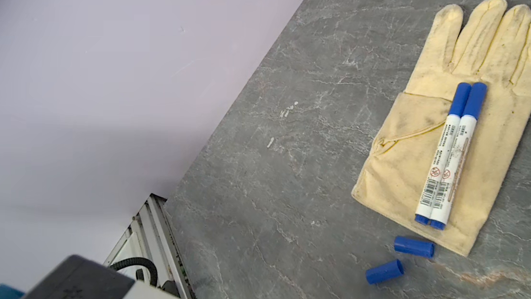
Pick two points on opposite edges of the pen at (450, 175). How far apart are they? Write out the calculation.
Physical size ≈ 13.7 cm
Edge pixels: (435, 227), (479, 82)
Size in pixels = √((479 − 435)² + (227 − 82)²) = 152 px
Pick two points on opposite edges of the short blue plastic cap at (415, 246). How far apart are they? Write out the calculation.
Physical size ≈ 3.5 cm
Edge pixels: (394, 242), (434, 250)
Size in pixels = √((434 − 394)² + (250 − 242)²) = 41 px
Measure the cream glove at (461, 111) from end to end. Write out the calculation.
Physical size ≈ 23.2 cm
Edge pixels: (407, 227), (510, 9)
Size in pixels = √((510 − 407)² + (227 − 9)²) = 241 px
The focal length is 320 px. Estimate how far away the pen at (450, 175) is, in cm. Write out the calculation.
Distance = focal length × physical size ÷ size in pixels = 320 × 13.7 ÷ 152 = 28.8 cm
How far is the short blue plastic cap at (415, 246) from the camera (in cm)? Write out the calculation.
Distance = focal length × physical size ÷ size in pixels = 320 × 3.5 ÷ 41 = 27.3 cm
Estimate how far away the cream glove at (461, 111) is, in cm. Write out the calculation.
Distance = focal length × physical size ÷ size in pixels = 320 × 23.2 ÷ 241 = 30.8 cm
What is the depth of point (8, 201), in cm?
53.8
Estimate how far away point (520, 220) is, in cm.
26.3
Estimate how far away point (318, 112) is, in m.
0.46
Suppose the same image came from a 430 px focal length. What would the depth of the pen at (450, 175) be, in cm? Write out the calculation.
Distance = focal length × physical size ÷ size in pixels = 430 × 13.7 ÷ 152 = 38.8 cm
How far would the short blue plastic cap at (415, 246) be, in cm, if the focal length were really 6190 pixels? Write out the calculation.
Distance = focal length × physical size ÷ size in pixels = 6190 × 3.5 ÷ 41 = 528.4 cm
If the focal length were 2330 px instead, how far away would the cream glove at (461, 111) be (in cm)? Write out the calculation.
Distance = focal length × physical size ÷ size in pixels = 2330 × 23.2 ÷ 241 = 224.3 cm
